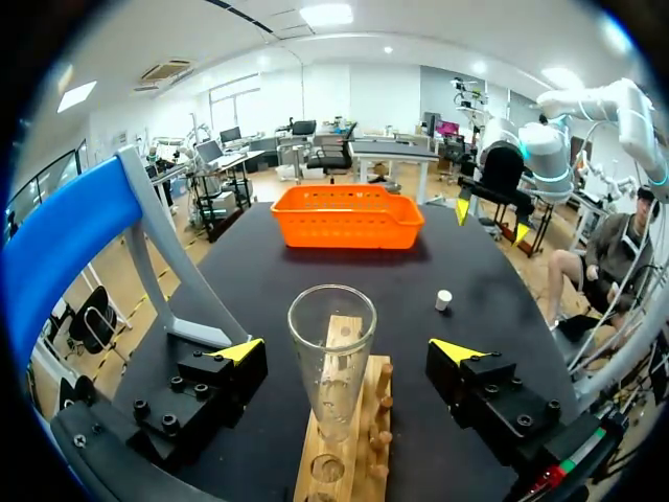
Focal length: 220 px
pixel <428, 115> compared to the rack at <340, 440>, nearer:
The rack at <340, 440>.
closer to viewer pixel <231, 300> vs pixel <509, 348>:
Pixel <509, 348>.
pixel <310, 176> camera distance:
3.47 meters.
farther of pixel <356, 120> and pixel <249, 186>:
Pixel <356, 120>.
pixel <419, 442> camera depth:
0.17 meters.
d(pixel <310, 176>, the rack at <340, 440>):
3.74 meters.
